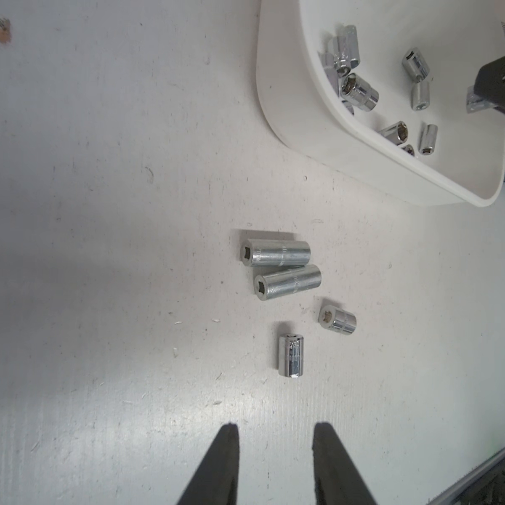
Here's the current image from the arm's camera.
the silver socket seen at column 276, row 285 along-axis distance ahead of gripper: 9.8 cm
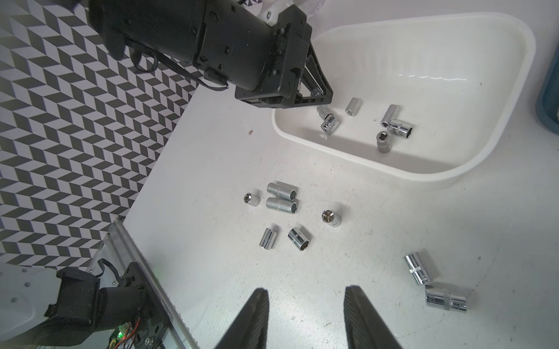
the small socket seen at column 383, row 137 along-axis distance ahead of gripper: 16.7 cm
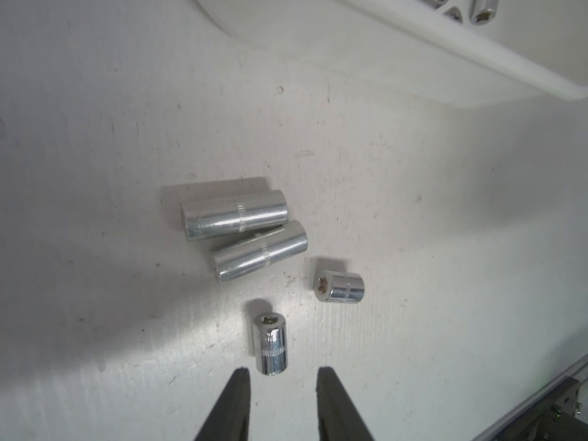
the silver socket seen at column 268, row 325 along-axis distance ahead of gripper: 3.6 cm
